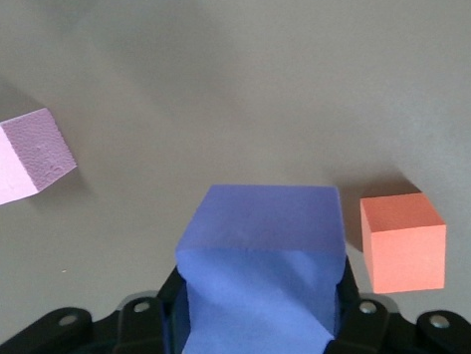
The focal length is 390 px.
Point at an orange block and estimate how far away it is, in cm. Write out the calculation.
Position in the image: (403, 228)
Edge pixels: (401, 195), (408, 290)
Size in the image = √((408 − 401)² + (290 − 195)²) = 95 px
Real size ≈ 8.2 cm
Depth = focal length × real size / size in the image = 390 × 8.2 / 95 = 33.7 cm
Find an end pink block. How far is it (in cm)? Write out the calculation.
Position in the image: (19, 156)
Edge pixels: (0, 124), (25, 196)
Size in the image = √((25 − 0)² + (196 − 124)²) = 76 px
Real size ≈ 6.0 cm
Depth = focal length × real size / size in the image = 390 × 6.0 / 76 = 30.8 cm
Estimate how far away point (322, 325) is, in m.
0.134
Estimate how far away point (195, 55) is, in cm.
32.9
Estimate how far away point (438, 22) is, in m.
0.319
